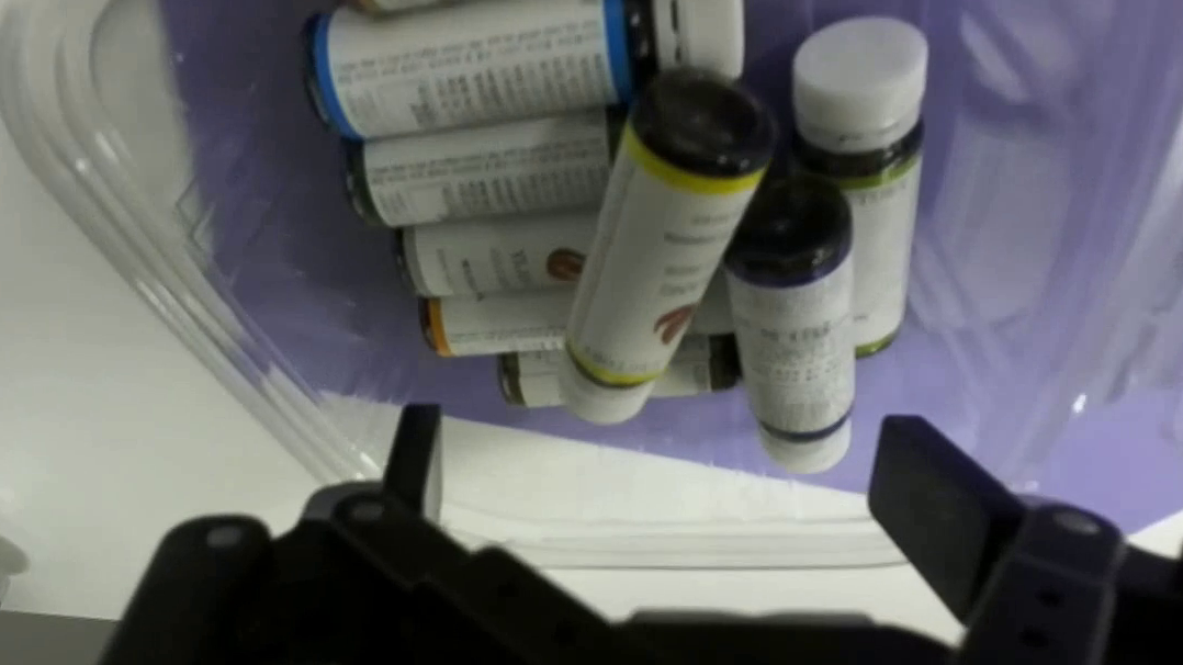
To place the dark-banded bottle at <790, 344> at the bowl at <178, 303>, which direction across the image would it travel, left or right?
Left.

In the picture, would the bowl at <178, 303> be moved right or left to get to the yellow-banded bottle at <665, 256>?
Right.

Can you confirm whether the yellow-banded bottle at <665, 256> is narrower than 0.5 inches?
No.

The bowl at <178, 303> stays put while the dark-banded bottle at <790, 344> is moved to it. Is that move closer to the camera or farther from the camera?
Farther.

Tell me whether the yellow-banded bottle at <665, 256> has to head closer to the camera or farther from the camera to reach the bowl at <178, 303>.
Farther.

